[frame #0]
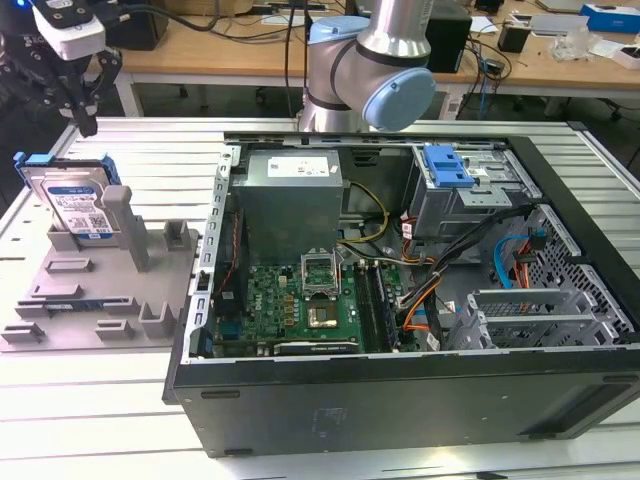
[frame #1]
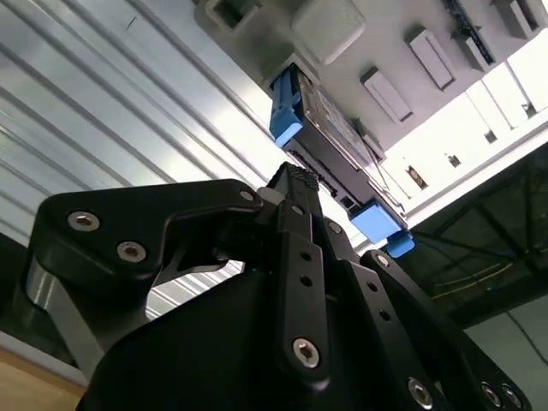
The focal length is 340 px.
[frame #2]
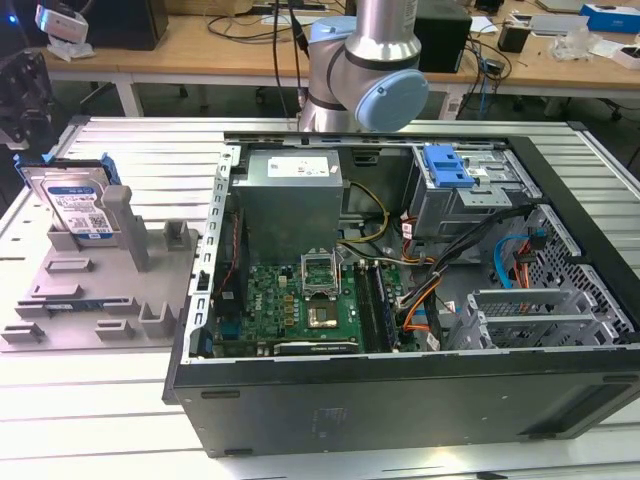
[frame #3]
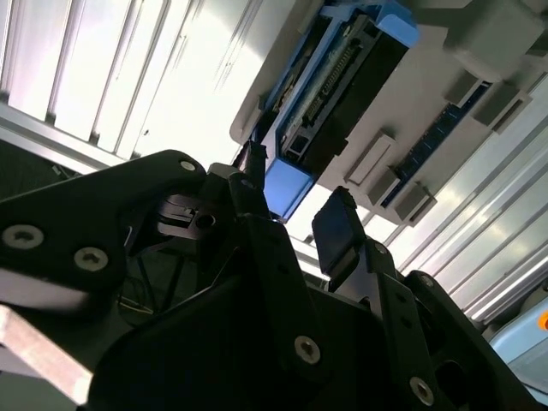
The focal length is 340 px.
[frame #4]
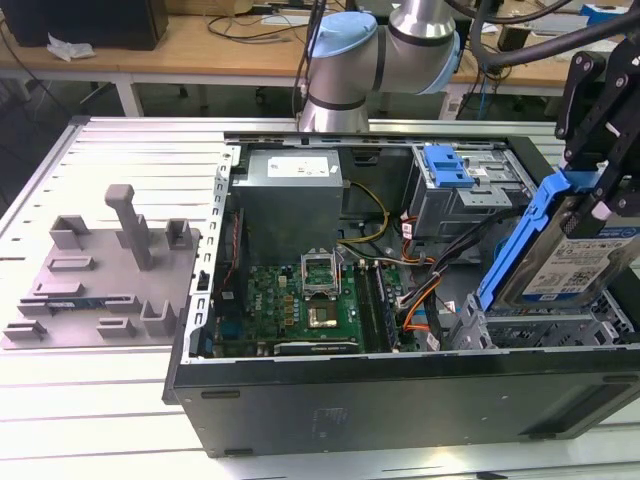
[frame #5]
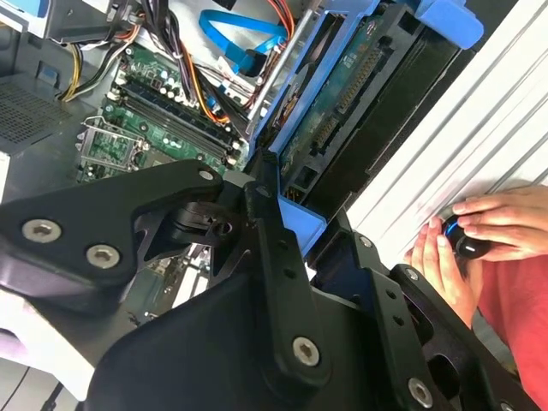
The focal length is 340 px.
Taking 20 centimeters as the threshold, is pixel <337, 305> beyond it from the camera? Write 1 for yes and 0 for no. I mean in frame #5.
0
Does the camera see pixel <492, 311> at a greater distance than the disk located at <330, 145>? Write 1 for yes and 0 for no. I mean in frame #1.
1
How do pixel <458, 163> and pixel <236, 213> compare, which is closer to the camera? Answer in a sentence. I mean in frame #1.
Between pixel <458, 163> and pixel <236, 213>, the one closer to the camera is pixel <236, 213>.
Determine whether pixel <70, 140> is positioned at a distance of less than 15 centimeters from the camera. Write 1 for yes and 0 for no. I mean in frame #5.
0
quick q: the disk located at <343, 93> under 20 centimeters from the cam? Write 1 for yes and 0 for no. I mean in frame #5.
1
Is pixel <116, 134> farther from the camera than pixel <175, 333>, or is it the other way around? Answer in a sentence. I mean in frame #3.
Of pixel <116, 134> and pixel <175, 333>, the one farther from the camera is pixel <116, 134>.
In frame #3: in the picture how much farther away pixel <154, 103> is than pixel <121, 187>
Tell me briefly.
The extra depth of pixel <154, 103> over pixel <121, 187> is 21.7 centimeters.
